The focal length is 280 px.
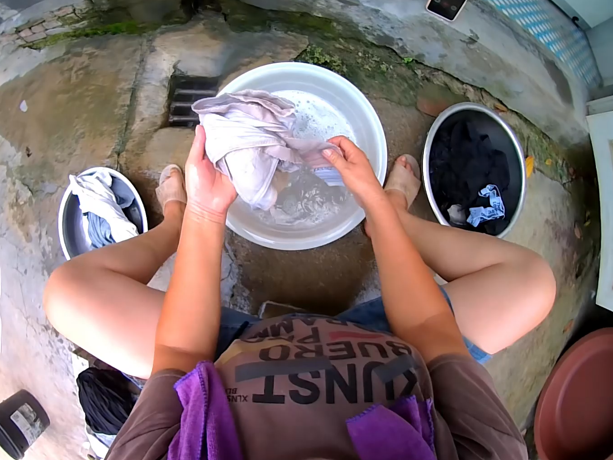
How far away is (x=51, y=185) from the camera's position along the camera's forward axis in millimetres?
703

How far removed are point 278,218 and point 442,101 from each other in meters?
0.59

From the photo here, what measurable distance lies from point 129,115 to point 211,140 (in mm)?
664

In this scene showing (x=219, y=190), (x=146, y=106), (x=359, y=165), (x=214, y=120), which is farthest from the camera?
(x=146, y=106)

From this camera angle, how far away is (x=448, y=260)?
1.425 feet

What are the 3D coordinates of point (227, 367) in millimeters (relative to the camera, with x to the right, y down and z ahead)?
(-75, 136, 244)

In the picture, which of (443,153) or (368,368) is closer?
(368,368)

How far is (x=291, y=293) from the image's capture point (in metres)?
0.76

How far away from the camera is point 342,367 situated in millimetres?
244

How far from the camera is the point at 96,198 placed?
62.4cm

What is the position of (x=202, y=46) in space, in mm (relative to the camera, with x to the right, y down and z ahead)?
(-310, -591, 708)

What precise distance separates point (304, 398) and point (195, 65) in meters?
0.91

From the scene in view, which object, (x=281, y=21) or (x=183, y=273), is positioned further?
(x=281, y=21)

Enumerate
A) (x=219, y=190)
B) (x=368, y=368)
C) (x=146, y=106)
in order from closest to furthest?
(x=368, y=368)
(x=219, y=190)
(x=146, y=106)

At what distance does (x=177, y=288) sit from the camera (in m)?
0.34

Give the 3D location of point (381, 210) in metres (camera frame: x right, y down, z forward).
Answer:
(0.115, -0.031, 0.419)

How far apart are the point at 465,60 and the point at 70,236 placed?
1.32 metres

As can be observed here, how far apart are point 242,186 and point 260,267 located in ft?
1.37

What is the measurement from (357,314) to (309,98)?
0.49m

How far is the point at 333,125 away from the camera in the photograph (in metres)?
0.62

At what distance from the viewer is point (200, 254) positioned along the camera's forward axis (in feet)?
1.17

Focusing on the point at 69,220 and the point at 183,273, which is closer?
the point at 183,273

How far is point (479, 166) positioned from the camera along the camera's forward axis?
61.9cm
